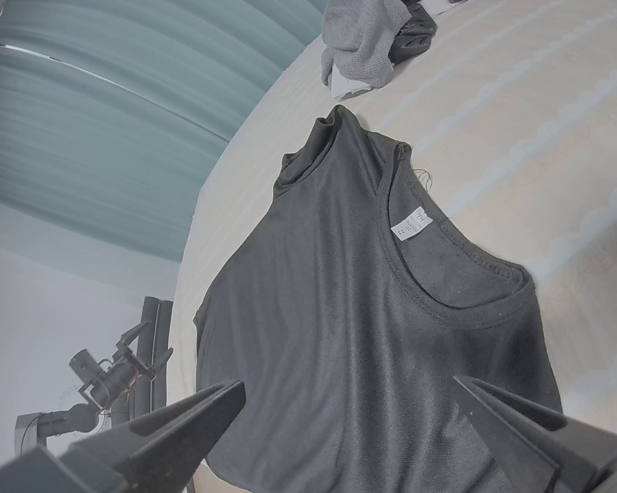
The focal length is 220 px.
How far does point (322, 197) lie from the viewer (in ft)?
0.89

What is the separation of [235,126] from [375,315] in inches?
64.76

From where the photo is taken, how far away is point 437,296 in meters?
0.14

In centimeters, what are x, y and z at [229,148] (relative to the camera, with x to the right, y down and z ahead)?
(-44.6, -54.5, 118.2)

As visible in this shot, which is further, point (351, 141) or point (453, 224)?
point (351, 141)

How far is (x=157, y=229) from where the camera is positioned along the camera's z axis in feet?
6.68

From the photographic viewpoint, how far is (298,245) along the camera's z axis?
282 millimetres

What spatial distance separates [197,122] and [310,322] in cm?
165.0

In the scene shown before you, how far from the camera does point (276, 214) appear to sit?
1.173 ft

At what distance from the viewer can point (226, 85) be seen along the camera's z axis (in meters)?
1.21

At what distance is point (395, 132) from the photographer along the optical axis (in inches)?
8.92

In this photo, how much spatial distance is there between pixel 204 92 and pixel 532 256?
169.5 cm

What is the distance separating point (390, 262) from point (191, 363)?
0.60m

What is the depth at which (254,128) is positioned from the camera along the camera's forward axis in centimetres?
82.3

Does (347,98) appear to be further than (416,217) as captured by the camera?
Yes

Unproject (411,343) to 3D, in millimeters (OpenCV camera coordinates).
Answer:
(72, 68, 136)

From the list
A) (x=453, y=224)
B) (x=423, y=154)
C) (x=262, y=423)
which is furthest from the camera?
(x=262, y=423)

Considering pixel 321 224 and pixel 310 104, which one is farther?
pixel 310 104

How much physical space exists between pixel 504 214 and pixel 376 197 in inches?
4.53

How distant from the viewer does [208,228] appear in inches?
30.98

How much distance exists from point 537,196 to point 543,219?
0.02 m

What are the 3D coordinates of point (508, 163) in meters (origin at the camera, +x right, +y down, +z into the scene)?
(0.147, -0.069, 0.124)

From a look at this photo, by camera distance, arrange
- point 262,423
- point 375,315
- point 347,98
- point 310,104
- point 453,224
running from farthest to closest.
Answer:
1. point 310,104
2. point 347,98
3. point 262,423
4. point 375,315
5. point 453,224
